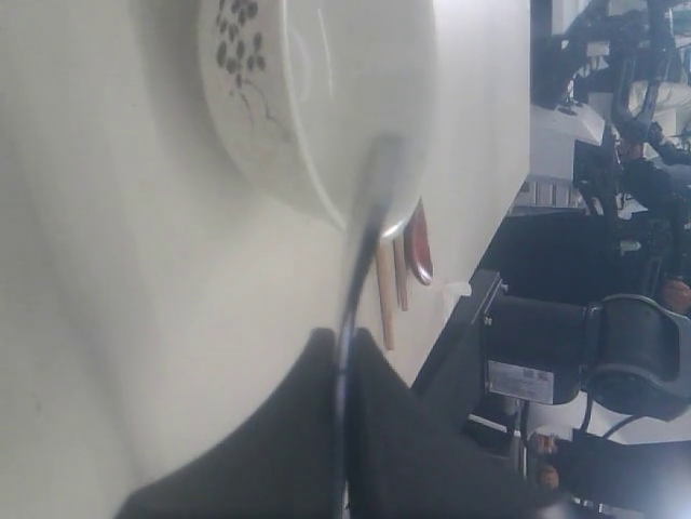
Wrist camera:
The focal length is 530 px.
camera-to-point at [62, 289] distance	15 centimetres
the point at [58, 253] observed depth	15 centimetres
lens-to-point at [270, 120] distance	15 centimetres
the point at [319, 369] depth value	9 centimetres
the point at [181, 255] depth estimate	19 centimetres
